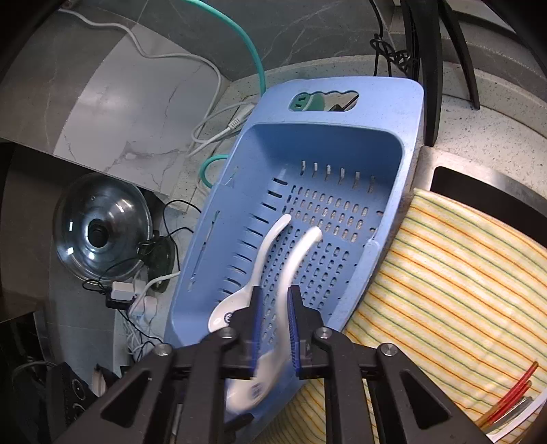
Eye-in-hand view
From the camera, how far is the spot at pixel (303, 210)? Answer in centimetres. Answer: Close to 23.6 cm.
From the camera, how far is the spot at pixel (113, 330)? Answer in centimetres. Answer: Close to 59.1 cm.
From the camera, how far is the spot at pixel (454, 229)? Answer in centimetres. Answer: Close to 11.4 cm.
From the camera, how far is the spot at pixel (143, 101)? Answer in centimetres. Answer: Close to 27.6 cm.
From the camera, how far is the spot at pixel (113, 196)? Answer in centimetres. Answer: Close to 42.5 cm.
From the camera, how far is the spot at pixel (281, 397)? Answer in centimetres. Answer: Close to 12.2 cm.
